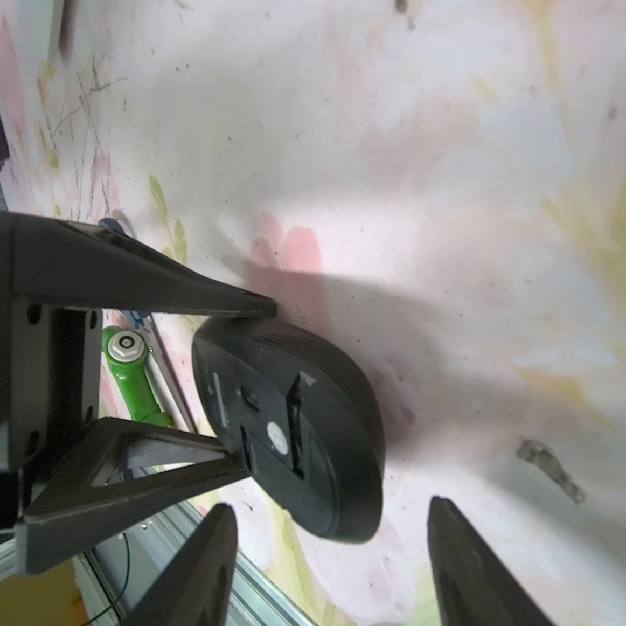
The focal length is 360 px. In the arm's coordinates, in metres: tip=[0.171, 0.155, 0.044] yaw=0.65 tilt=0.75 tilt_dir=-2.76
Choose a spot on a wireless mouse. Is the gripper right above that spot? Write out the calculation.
Wireless mouse: at (332, 414)
Going straight down, the gripper lands at: (356, 498)
Offset right in the picture ≈ -0.007 m
Offset up in the picture ≈ 0.023 m
Picture right, in the arm's axes = (cos(yaw), sin(yaw)) = (cos(0.65), sin(0.65)) = (0.796, 0.605)
Picture up, in the arm's axes = (-sin(yaw), cos(yaw)) = (-0.605, 0.796)
Move = offset right × picture right + offset up × picture up = -0.007 × (0.796, 0.605) + 0.023 × (-0.605, 0.796) = (-0.019, 0.014) m
Goal = tip + move = (0.171, 0.155) + (-0.019, 0.014) = (0.152, 0.169) m
Distance to move = √((-0.019)² + 0.014²) = 0.024 m
Lined up (within 0.02 m)? 0.024 ≥ 0.02, so no
